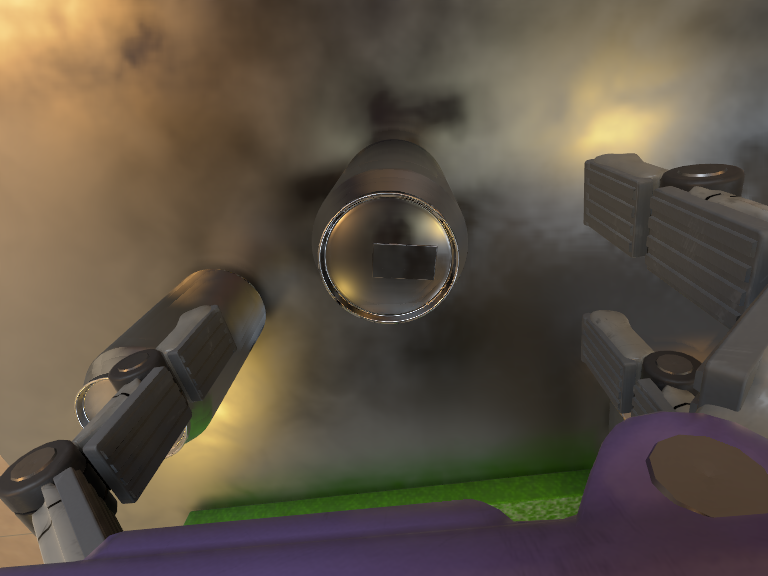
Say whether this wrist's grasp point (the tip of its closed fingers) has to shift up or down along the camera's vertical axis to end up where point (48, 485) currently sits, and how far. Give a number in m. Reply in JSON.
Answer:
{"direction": "down", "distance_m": 0.037}

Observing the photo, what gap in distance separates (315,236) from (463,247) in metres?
0.058

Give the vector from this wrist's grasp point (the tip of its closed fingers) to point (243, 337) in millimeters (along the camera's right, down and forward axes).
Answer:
(-90, 26, 103)

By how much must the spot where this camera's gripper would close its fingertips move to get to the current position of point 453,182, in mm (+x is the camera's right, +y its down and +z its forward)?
(39, -70, 109)

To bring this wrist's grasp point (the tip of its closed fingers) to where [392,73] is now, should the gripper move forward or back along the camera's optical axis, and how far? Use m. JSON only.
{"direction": "forward", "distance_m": 0.084}

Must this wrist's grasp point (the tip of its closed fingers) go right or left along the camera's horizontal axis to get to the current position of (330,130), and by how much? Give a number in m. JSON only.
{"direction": "left", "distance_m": 0.036}

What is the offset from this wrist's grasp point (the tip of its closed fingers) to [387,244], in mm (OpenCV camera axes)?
(-3, -20, 4)

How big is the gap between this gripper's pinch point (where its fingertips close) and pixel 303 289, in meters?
0.160

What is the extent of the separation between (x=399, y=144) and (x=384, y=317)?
10.0cm

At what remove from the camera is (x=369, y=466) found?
372mm

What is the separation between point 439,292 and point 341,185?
5.6 centimetres

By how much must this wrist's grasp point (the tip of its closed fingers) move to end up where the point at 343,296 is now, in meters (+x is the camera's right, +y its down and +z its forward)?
(-0.020, -0.001, 0.016)

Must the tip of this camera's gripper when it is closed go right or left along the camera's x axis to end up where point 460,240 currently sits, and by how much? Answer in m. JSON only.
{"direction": "right", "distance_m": 0.025}

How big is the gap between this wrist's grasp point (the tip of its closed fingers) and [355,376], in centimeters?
19.4

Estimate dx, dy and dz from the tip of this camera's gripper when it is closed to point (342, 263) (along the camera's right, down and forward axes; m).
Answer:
(-0.020, -0.014, 0.009)

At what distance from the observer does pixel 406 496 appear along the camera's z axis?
37.4 cm

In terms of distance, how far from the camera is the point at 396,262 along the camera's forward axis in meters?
0.154

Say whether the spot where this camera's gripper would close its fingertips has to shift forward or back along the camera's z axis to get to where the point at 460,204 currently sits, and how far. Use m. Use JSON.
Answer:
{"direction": "forward", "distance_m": 0.115}

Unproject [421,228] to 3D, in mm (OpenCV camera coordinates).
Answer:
(14, -22, 149)

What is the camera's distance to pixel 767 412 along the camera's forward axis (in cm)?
4.1
